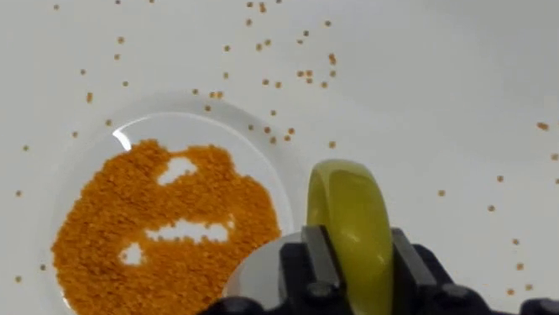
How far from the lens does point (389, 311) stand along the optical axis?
0.15 m

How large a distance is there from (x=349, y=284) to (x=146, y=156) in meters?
0.32

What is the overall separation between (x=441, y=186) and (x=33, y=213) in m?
0.32

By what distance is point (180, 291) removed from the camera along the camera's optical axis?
0.41 metres

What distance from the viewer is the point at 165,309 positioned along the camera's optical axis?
41.2 cm

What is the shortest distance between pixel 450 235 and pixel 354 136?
0.325ft

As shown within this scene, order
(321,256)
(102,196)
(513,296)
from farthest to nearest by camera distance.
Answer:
1. (102,196)
2. (513,296)
3. (321,256)

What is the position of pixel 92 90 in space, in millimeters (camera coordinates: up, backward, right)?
(54, -461, -152)

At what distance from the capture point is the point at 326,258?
0.14 metres

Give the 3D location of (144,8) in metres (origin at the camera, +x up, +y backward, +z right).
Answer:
(0.120, -0.467, -0.109)

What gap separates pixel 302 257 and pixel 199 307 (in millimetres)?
286

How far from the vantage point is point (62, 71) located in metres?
0.47

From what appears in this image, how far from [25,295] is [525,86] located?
411 mm

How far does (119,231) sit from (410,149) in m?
0.23

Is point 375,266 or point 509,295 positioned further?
point 509,295

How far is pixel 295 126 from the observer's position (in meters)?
0.44

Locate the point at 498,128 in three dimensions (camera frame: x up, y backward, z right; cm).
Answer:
(2.0, -42.8, 15.6)

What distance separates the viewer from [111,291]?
418mm

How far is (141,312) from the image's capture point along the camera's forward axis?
16.28 inches

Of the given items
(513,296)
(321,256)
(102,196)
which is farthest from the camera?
(102,196)

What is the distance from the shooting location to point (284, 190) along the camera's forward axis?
0.43 meters

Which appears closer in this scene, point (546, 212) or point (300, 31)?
point (546, 212)

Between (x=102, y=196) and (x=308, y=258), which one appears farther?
(x=102, y=196)
